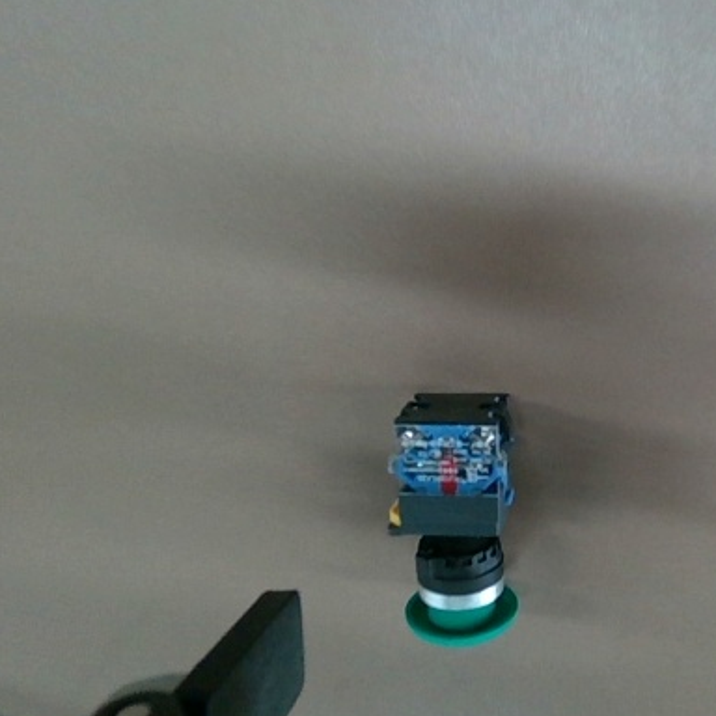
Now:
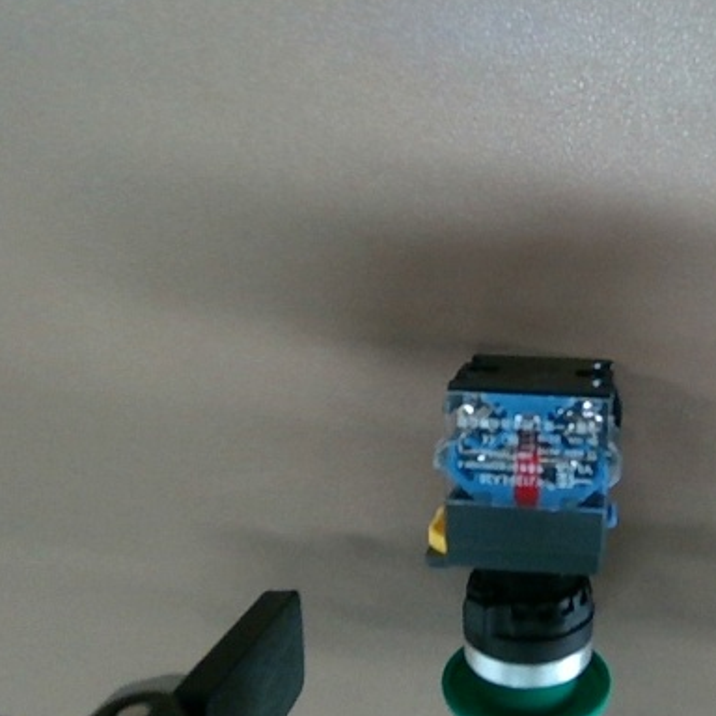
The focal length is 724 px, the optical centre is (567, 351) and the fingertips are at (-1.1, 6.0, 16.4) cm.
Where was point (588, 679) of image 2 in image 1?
[503, 601]
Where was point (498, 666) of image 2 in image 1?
[440, 597]
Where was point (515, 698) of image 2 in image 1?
[453, 617]
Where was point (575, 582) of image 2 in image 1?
[487, 541]
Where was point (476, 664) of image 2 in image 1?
[425, 597]
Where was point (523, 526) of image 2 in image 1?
[448, 507]
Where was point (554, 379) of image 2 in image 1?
[465, 412]
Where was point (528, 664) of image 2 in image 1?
[460, 595]
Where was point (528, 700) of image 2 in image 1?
[462, 618]
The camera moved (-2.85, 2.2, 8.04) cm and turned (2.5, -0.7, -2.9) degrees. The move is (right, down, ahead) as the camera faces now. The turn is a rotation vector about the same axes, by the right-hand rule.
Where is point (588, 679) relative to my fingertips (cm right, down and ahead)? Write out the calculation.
Match in image 1: (503, 601)
Lens distortion: small
Without the rotation = (503, 601) rotated by (-2.5, 0.7, 2.9) degrees = (497, 633)
Shift in x = 497 − 588 = -91 px
Pixels from centre = 497 − 567 = -70 px
Depth = (focal length × move right − pixels from centre × move ahead) / shift = (724 × (-2.85) − (-70) × 8.04) / (-91) = (-2063.4 − (-562.8)) / (-91) = -1500.6 / (-91) = 16.5 cm
Right of the camera = (x − centre x) × depth / focal length = (588 − 567) × 16.5 / 724 = 0.5 cm
Down from the camera = (y − centre y) × depth / focal length = (679 − 351) × 16.5 / 724 = 7.5 cm
Offset = (right, down, depth) − fingertips = (0.5, 7.5, 16.5) − (-1.1, 6.0, 16.4) = (1.6, 1.5, 0.1) cm
Between the fingers? maybe
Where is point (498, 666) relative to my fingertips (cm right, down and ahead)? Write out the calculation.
Match in image 1: (440, 597)
Lens distortion: small
Without the rotation = (440, 597) rotated by (-2.5, 0.7, 2.9) degrees = (434, 626)
Shift in x = 434 − 498 = -64 px
Pixels from centre = 434 − 567 = -133 px
Depth = (focal length × move right − pixels from centre × move ahead) / shift = (724 × (-2.85) − (-133) × 8.04) / (-64) = (-2063.4 − (-1069.32)) / (-64) = -994.08 / (-64) = 15.5 cm
Right of the camera = (x − centre x) × depth / focal length = (498 − 567) × 15.5 / 724 = -1.5 cm
Down from the camera = (y − centre y) × depth / focal length = (666 − 351) × 15.5 / 724 = 6.7 cm
Offset = (right, down, depth) − fingertips = (-1.5, 6.7, 15.5) − (-1.1, 6.0, 16.4) = (-0.4, 0.7, -0.9) cm
Between the fingers? yes
